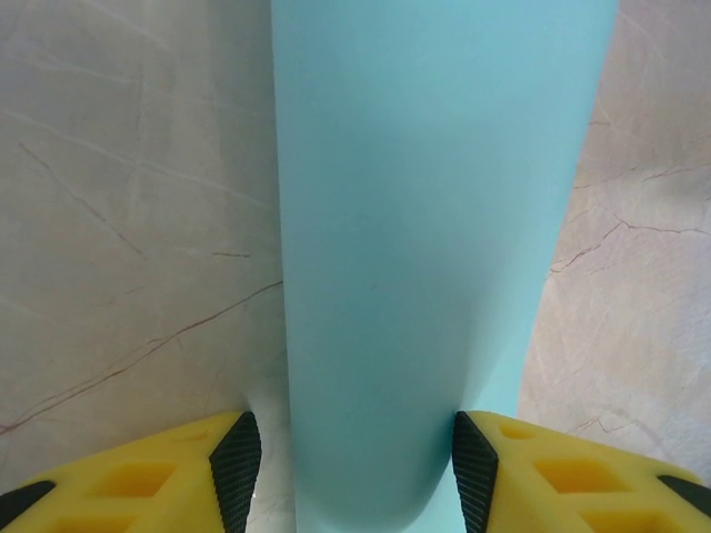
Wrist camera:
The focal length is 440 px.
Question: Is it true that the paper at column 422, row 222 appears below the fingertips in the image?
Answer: No

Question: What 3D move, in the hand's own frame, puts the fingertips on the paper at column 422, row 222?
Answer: Right: 1.5 centimetres, up: 4.1 centimetres, forward: 1.8 centimetres

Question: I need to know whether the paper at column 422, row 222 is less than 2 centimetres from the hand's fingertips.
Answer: No

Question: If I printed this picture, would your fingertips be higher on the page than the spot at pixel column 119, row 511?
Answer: Yes

